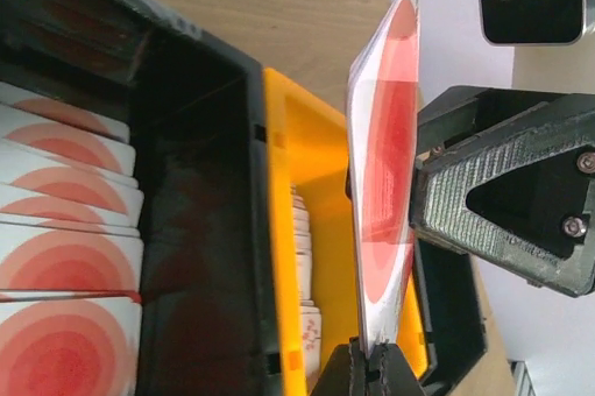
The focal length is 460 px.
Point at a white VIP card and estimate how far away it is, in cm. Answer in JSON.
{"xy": [22, 169], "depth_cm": 16.4}
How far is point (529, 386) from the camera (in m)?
0.726
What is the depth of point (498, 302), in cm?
71.3
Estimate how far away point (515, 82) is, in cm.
19.2
